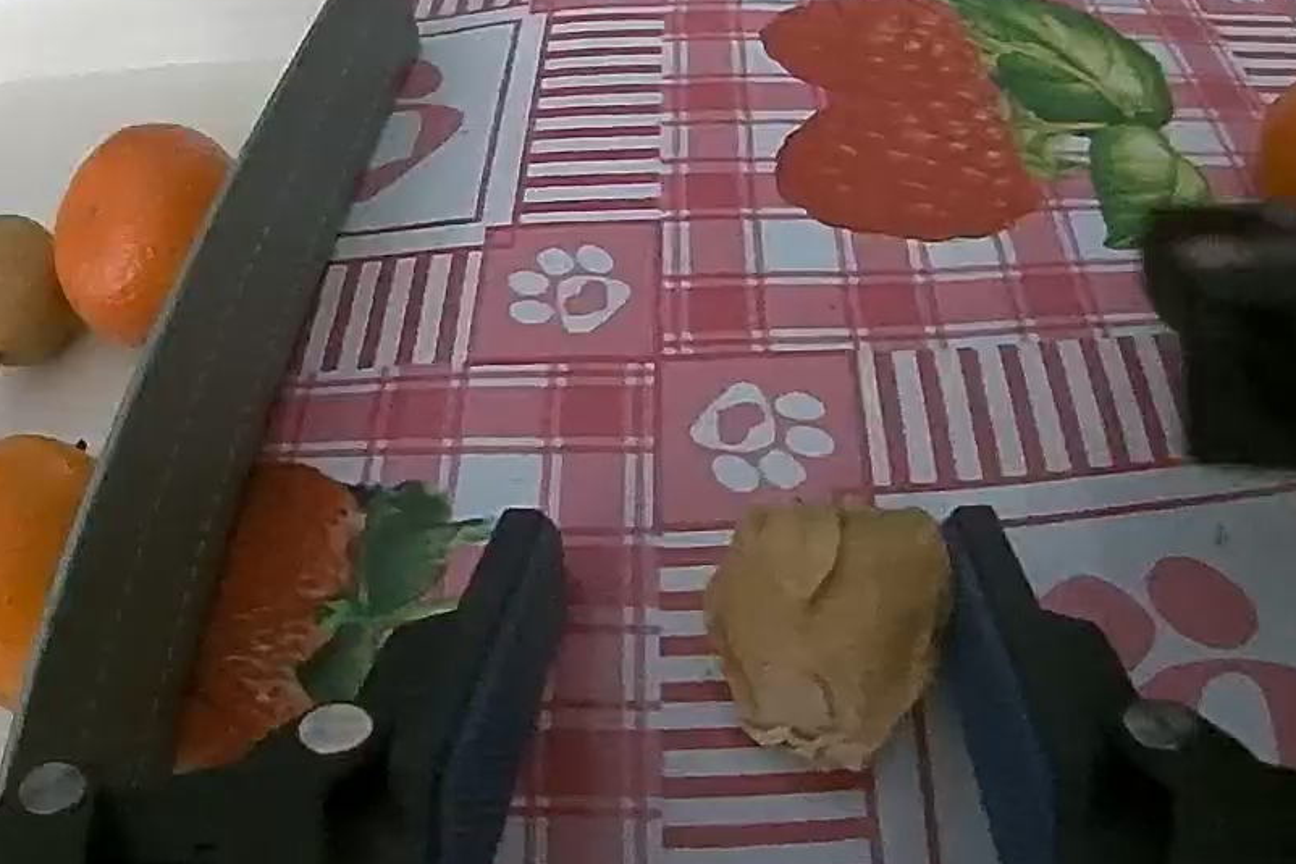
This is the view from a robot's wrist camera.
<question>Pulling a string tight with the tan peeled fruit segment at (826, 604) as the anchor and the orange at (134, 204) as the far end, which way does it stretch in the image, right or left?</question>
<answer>left</answer>
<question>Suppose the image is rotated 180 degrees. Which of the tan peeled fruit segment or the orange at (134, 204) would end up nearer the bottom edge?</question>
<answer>the orange</answer>
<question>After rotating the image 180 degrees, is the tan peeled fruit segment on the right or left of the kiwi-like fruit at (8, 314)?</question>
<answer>left</answer>
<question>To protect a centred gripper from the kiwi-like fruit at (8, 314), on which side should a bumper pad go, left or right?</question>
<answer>left</answer>
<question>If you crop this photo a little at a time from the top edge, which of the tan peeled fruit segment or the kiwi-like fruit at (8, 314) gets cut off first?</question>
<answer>the kiwi-like fruit</answer>
